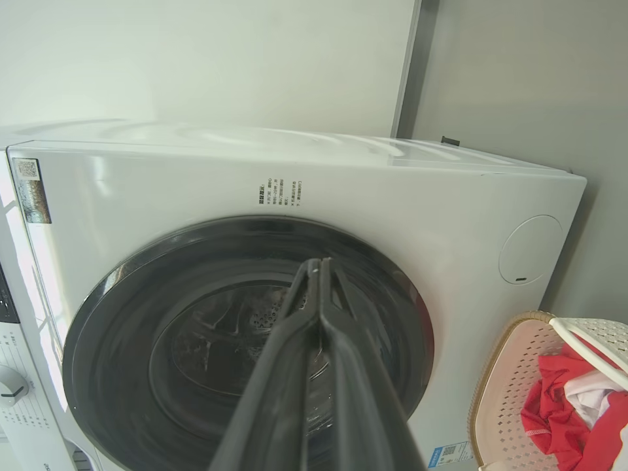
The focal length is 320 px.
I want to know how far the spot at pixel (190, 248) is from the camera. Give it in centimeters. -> 38.4 centimeters
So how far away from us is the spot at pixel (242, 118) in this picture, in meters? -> 0.909 meters
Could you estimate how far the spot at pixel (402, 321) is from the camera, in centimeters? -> 44.7 centimeters
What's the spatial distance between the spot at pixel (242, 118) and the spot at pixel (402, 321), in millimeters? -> 712 millimeters
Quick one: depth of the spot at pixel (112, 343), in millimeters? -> 408 millimeters
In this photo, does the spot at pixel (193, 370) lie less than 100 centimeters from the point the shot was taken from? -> yes
